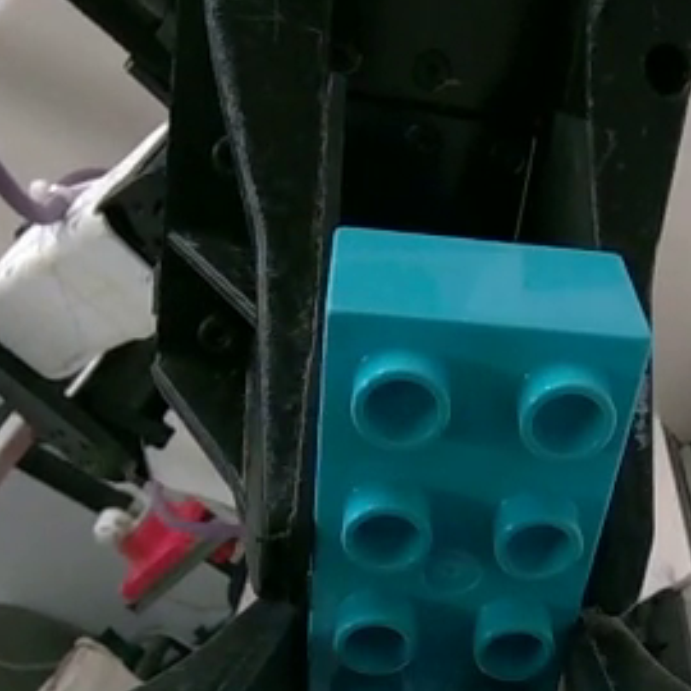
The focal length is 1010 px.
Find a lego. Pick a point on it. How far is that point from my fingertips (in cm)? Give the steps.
Where the fingertips would meet: pixel (433, 603), depth ≈ 14.9 cm
Lego: pixel (482, 385), depth ≈ 9.7 cm
Ahead = object depth - fingertip depth = 9.7 - 14.9 = -5.2 cm
Right of the fingertips ≈ 0.7 cm
Down from the fingertips ≈ -2.8 cm
Straight-line distance = √(ahead² + right² + down²) = √((-5.2)² + 0.7² + (-2.8)²) = 5.9 cm
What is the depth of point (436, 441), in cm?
10.1
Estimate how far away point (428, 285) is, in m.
0.10
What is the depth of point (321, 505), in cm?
10.6
